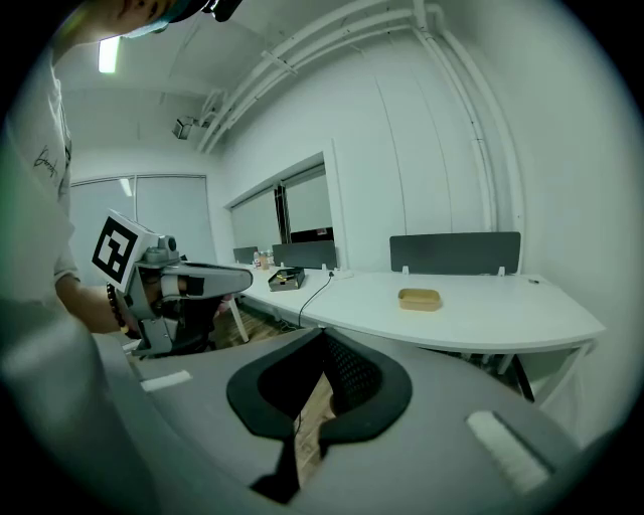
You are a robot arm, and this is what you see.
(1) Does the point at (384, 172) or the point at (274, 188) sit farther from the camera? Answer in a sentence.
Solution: Of the two, the point at (384, 172) and the point at (274, 188), the farther is the point at (274, 188).
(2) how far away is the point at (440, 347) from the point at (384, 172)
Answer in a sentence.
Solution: Going straight from the point at (384, 172) to the point at (440, 347) covers 1.05 m.
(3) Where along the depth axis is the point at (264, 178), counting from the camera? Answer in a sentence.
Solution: The camera sees the point at (264, 178) at a depth of 1.65 m.
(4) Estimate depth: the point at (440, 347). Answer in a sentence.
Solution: The distance from the camera to the point at (440, 347) is 0.36 m.
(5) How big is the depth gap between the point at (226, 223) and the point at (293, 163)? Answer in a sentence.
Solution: The depth gap between the point at (293, 163) and the farther point at (226, 223) is 1.12 m.
